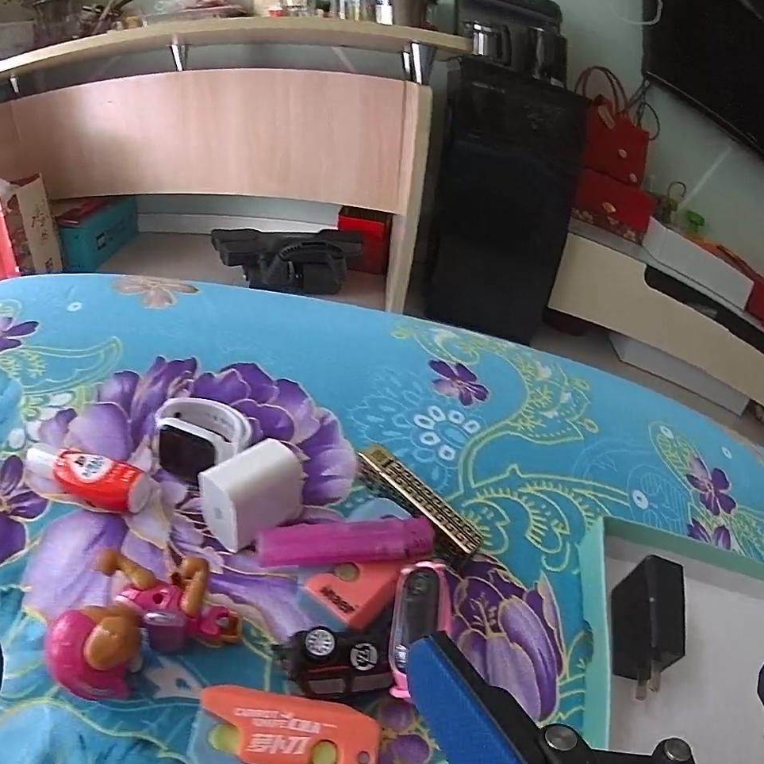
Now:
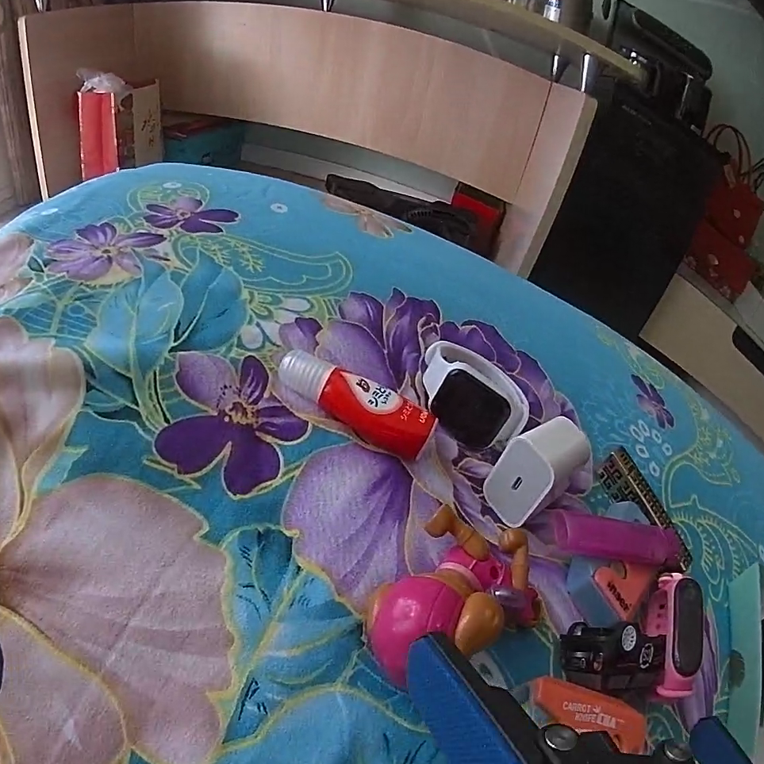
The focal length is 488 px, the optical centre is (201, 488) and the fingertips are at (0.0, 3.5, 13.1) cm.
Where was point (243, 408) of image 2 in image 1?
out of view
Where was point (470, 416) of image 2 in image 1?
[190, 461]
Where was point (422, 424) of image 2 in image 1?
[123, 483]
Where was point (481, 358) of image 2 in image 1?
[214, 403]
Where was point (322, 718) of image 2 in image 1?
[31, 722]
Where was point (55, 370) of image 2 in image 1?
out of view
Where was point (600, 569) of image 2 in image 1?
[315, 576]
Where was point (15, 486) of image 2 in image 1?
out of view
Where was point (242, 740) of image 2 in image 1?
out of view
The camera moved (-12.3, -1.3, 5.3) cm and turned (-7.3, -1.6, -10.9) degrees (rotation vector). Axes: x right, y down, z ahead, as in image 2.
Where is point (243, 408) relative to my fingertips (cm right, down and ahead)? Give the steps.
Same point in image 1: out of view, so can't triangulate
Estimated depth ≈ 21.2 cm
Right of the camera = (x - centre x) · depth / focal length = (243 - 201) · 21.2 / 488 = 1.8 cm
Down from the camera = (y - centre y) · depth / focal length = (408 - 488) · 21.2 / 488 = -3.5 cm
From the fingertips = (right, down, depth) - fingertips = (1.8, -3.5, 21.2) - (0.0, 3.5, 13.1) = (1.8, -7.0, 8.1) cm
Between the fingers? no
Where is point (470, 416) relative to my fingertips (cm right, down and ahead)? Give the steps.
Same point in image 1: (190, 461)
Lens distortion: too large to triangulate
Estimated depth ≈ 20.7 cm
Right of the camera ≈ 12.9 cm
Down from the camera ≈ -3.5 cm
From the fingertips = (right, down, depth) - fingertips = (12.9, -3.5, 20.7) - (0.0, 3.5, 13.1) = (12.9, -7.0, 7.6) cm
Between the fingers? no
